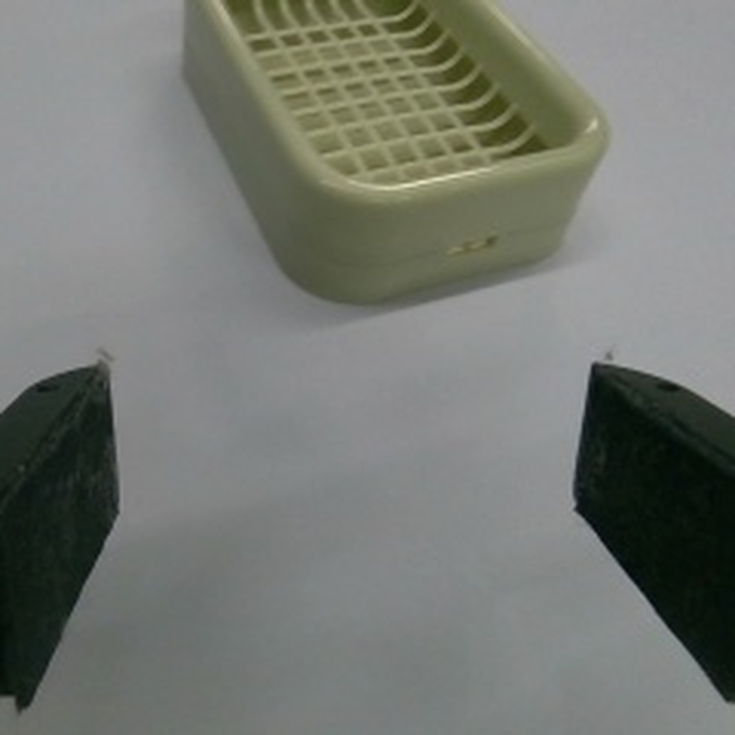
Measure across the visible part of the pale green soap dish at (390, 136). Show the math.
Physical size ≈ 10.0 cm
Edges: (222, 151), (604, 151)
Size in the image = 604 - 222 = 382 px
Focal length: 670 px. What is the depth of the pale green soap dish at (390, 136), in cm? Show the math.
Distance from the camera = focal length · physical size / size in the image = 670 · 10.0 / 382 = 17.5 cm
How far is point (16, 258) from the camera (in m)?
0.169
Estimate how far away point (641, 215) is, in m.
0.197
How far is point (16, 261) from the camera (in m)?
0.168
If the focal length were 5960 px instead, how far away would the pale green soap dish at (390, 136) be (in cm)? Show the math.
Distance from the camera = focal length · physical size / size in the image = 5960 · 10.0 / 382 = 156.0 cm
